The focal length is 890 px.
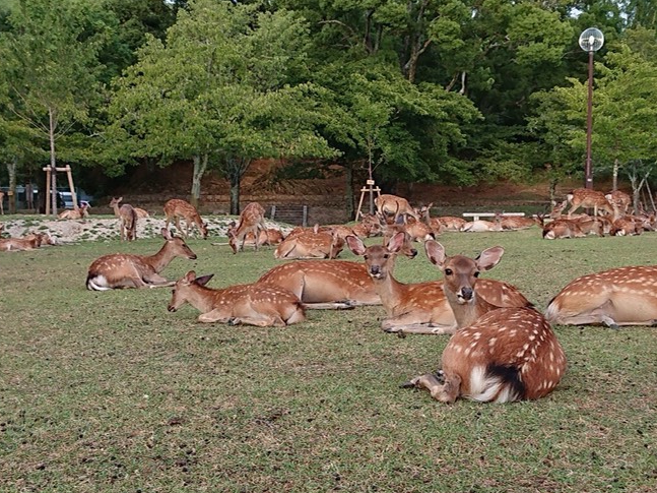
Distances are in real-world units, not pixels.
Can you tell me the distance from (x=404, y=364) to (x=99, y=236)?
17.0 m

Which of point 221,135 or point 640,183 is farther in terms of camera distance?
point 640,183

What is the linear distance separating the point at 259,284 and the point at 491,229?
1321 centimetres

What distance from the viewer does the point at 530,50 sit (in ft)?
112

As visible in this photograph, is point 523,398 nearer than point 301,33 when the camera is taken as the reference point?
Yes

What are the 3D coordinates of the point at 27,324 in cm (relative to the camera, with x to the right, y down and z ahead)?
(-244, 64, 724)

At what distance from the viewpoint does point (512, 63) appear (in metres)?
37.7

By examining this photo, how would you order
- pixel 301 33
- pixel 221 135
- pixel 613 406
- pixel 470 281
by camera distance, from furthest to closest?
pixel 301 33 > pixel 221 135 > pixel 470 281 > pixel 613 406

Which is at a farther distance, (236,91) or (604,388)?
(236,91)

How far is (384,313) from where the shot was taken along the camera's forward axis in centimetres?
746

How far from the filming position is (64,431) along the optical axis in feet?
13.0

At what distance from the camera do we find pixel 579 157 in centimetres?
3401

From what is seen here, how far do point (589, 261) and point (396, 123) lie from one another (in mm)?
22583

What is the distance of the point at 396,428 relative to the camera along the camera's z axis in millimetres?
3917

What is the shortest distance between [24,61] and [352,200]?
13375 mm

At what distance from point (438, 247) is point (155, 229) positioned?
17388 mm

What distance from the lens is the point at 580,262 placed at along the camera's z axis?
1149cm

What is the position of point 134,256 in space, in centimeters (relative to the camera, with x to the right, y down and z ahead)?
(-217, 12, 1001)

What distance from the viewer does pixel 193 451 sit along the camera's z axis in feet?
12.0

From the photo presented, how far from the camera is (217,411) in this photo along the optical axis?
430cm

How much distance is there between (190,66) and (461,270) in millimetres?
20805

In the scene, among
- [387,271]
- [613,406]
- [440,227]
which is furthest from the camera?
[440,227]

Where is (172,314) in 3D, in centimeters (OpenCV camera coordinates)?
(-136, 60, 776)
